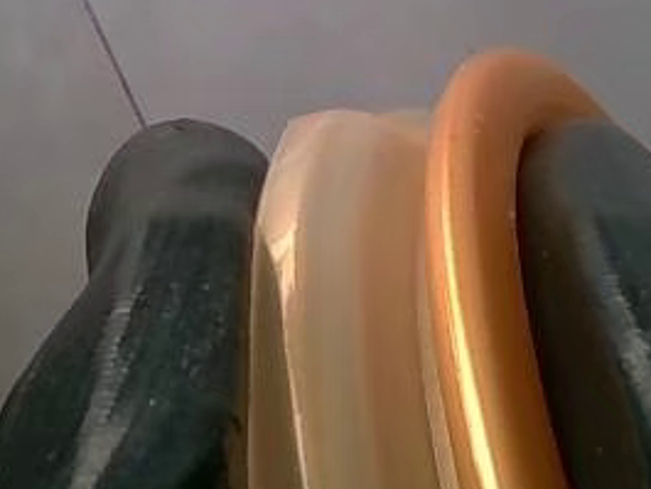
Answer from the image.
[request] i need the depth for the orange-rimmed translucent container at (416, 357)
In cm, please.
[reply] The camera is 8.0 centimetres from the orange-rimmed translucent container at (416, 357).
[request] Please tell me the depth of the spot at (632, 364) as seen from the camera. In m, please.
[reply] Looks like 0.064 metres.
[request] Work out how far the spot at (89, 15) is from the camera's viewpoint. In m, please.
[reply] Looks like 0.642 metres.
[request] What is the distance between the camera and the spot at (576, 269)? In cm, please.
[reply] Approximately 7.2 centimetres.
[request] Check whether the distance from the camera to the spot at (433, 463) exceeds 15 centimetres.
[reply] No.
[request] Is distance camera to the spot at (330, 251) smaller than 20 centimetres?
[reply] Yes.
